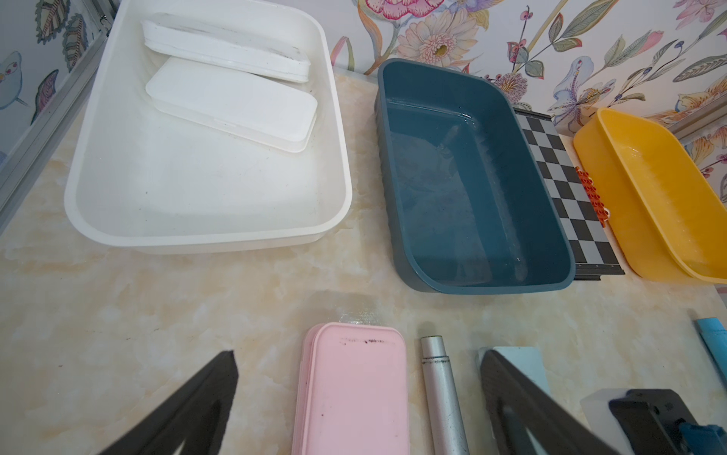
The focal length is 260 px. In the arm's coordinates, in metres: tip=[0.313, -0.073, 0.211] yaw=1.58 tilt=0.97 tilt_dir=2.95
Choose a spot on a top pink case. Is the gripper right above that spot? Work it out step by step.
Top pink case: at (352, 408)
Where the gripper would land: (315, 364)
Gap right in the picture: about 0.033 m
Gap up in the picture: about -0.030 m
Picture right, in the arm's axes = (cos(yaw), sin(yaw)) = (cos(1.58), sin(1.58)) = (-0.009, 1.000)
Picture up, in the arm's axes = (-sin(yaw), cos(yaw)) = (-1.000, -0.009)
Move = gap right * picture right + gap up * picture up = 0.033 * (-0.009, 1.000) + (-0.030) * (-1.000, -0.009) = (0.030, 0.033) m
Target = tip + move = (0.313, -0.073) + (0.030, 0.033) = (0.343, -0.040) m
Distance to move = sqrt(0.030^2 + 0.033^2) = 0.045 m
Lined up (within 0.02 m)? 0.045 >= 0.02, so no
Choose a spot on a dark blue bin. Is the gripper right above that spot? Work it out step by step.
Dark blue bin: at (478, 237)
Where the gripper would land: (315, 364)
Gap right in the picture: about 0.241 m
Gap up in the picture: about 0.158 m
Picture right, in the arm's axes = (cos(yaw), sin(yaw)) = (cos(1.58), sin(1.58)) = (-0.009, 1.000)
Picture up, in the arm's axes = (-sin(yaw), cos(yaw)) = (-1.000, -0.009)
Move = gap right * picture right + gap up * picture up = 0.241 * (-0.009, 1.000) + 0.158 * (-1.000, -0.009) = (-0.160, 0.240) m
Target = tip + move = (0.313, -0.073) + (-0.160, 0.240) = (0.153, 0.167) m
Distance to move = sqrt((-0.160)^2 + 0.240^2) = 0.288 m
Lined up (within 0.02 m)? 0.288 >= 0.02, so no
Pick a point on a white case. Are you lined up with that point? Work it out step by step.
White case: at (175, 35)
Where the gripper would land: (315, 364)
Gap right in the picture: about -0.196 m
Gap up in the picture: about 0.334 m
Picture right, in the arm's axes = (cos(yaw), sin(yaw)) = (cos(1.58), sin(1.58)) = (-0.009, 1.000)
Picture up, in the arm's axes = (-sin(yaw), cos(yaw)) = (-1.000, -0.009)
Move = gap right * picture right + gap up * picture up = -0.196 * (-0.009, 1.000) + 0.334 * (-1.000, -0.009) = (-0.332, -0.199) m
Target = tip + move = (0.313, -0.073) + (-0.332, -0.199) = (-0.019, -0.272) m
Distance to move = sqrt((-0.332)^2 + (-0.199)^2) = 0.387 m
Lined up (within 0.02 m)? 0.387 >= 0.02, so no
